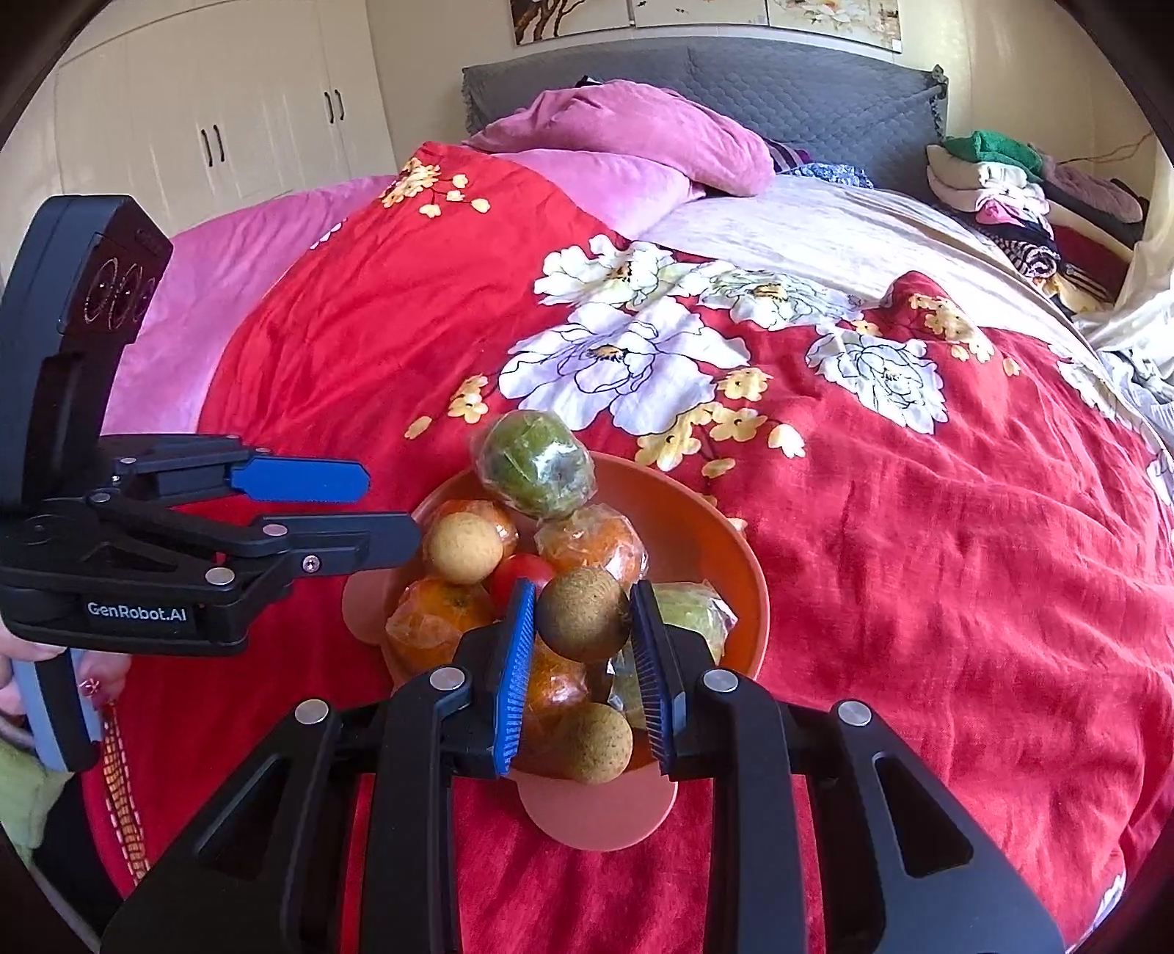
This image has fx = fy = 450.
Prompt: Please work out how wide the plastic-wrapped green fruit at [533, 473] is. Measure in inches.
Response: It's about 1.8 inches across.

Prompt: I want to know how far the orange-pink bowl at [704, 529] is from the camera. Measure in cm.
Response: 16.7 centimeters, roughly.

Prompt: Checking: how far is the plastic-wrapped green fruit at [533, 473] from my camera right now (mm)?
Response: Its depth is about 161 millimeters.

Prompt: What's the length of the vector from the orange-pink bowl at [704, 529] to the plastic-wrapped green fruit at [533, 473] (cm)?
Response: About 6.8 centimeters, straight-line.

